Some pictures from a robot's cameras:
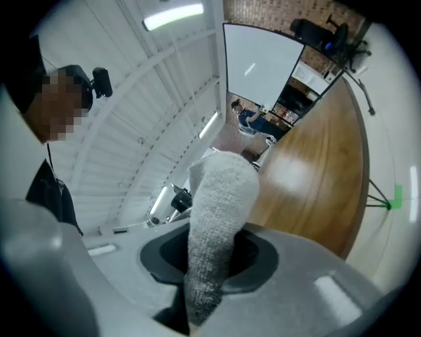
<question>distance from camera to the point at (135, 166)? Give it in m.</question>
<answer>2.11</answer>
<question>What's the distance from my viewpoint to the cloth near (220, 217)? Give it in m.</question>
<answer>0.07</answer>
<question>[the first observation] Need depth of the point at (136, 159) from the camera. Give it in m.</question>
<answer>2.07</answer>
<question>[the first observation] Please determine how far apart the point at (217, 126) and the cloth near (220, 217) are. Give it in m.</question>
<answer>4.83</answer>
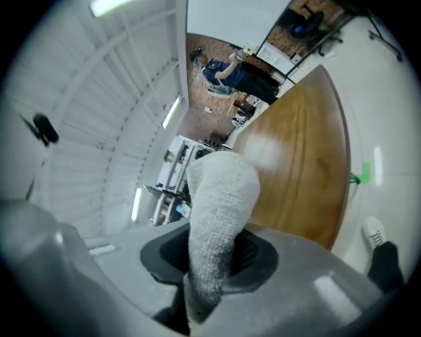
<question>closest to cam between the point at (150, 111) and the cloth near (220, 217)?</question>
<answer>cloth near (220, 217)</answer>
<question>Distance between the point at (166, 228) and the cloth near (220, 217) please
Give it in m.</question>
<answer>0.05</answer>
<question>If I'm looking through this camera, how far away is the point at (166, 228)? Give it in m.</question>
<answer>0.07</answer>
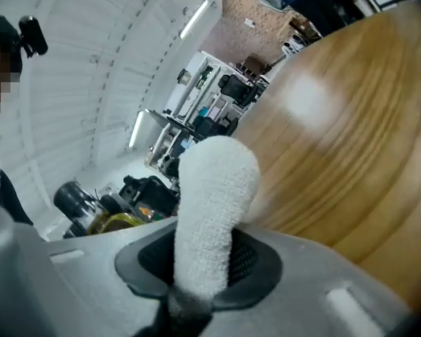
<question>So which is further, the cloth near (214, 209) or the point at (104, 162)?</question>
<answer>point at (104, 162)</answer>
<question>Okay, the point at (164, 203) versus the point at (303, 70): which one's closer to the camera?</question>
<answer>point at (303, 70)</answer>
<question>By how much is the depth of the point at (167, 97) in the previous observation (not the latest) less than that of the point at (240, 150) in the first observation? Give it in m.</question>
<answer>3.29</answer>
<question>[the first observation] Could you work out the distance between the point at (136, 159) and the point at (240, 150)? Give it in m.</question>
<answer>5.57</answer>
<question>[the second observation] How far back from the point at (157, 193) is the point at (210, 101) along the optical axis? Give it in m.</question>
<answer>1.65</answer>
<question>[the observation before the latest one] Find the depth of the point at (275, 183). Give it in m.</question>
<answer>0.18</answer>
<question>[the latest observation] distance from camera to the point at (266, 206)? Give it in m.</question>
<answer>0.15</answer>
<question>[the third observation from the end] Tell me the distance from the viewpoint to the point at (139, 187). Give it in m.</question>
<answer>2.59</answer>
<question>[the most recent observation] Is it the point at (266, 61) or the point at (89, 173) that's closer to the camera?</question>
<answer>point at (89, 173)</answer>
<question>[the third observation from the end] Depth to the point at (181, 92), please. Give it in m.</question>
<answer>2.06</answer>
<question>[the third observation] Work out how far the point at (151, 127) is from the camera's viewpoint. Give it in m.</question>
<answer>3.92</answer>
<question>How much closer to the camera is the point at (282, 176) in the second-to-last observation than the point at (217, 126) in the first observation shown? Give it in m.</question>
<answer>4.28</answer>
